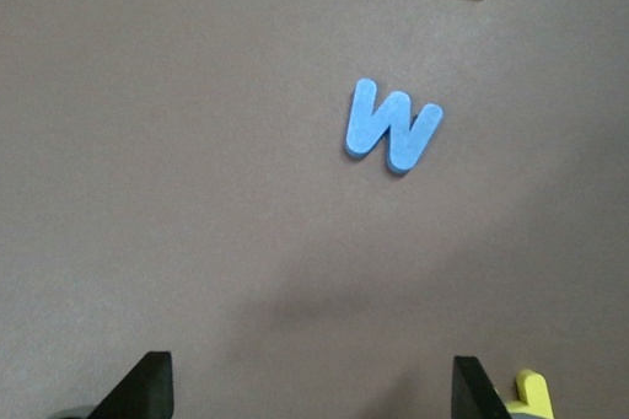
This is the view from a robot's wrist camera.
Input: In the camera on the hand, the yellow letter located at (535, 393) is how much up or down from the gripper center line? A rough figure will do.
Output: Offset is 0.02 m down.
Input: Where's the yellow letter located at (535, 393) relative to the claw, left or right?
Output: Right, as far as I can tell.
Input: What's the depth of the yellow letter located at (535, 393) in this frame? A rough figure will do.
Output: It's roughly 0.19 m from the lens.
